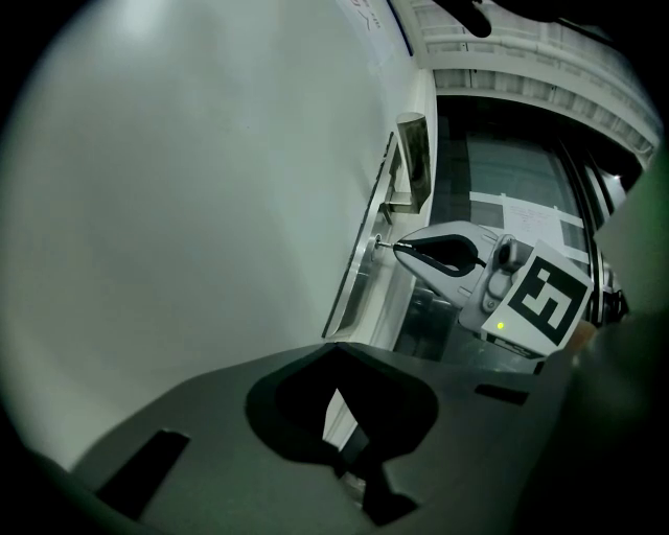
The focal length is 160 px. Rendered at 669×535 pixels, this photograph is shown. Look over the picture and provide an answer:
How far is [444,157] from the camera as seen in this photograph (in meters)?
0.612

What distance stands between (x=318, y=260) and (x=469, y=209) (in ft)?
2.590

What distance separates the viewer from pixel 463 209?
1.870 feet

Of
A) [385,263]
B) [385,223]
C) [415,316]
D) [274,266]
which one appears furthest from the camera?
[415,316]

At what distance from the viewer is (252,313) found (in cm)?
9.7

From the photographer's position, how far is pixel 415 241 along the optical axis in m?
0.175

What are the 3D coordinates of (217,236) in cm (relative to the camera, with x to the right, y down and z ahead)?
(-6.1, -1.6, 7.1)

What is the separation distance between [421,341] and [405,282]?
0.396 m

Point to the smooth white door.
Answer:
(188, 188)

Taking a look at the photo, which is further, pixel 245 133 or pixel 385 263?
pixel 385 263

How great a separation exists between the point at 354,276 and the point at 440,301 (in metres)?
0.530

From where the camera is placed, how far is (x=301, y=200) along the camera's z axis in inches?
4.34

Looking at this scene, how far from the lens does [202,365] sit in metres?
0.071

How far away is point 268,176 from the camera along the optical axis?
84 mm

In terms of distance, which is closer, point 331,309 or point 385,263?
point 331,309

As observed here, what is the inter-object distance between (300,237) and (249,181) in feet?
0.178

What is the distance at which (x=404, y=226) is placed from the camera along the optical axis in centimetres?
26.2

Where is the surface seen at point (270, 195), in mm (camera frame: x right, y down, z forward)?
(-40, -44, 89)
